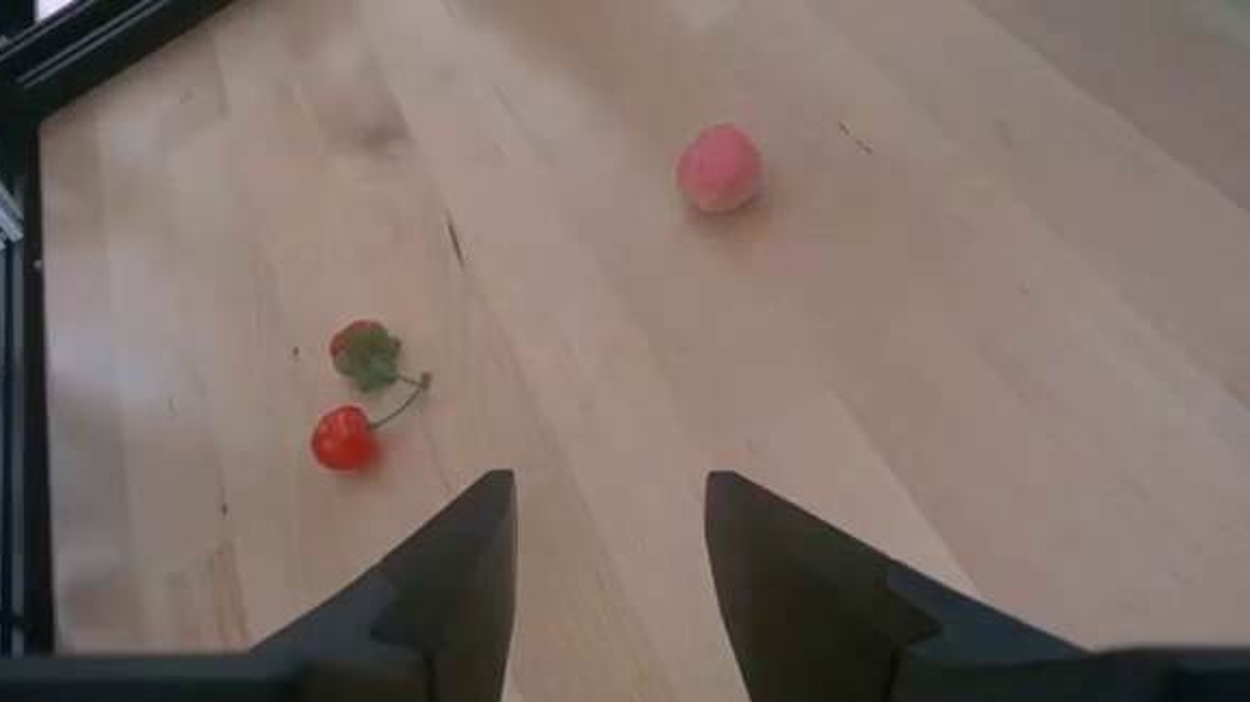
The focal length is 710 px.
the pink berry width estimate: 1.2 inches
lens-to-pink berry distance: 10.4 inches
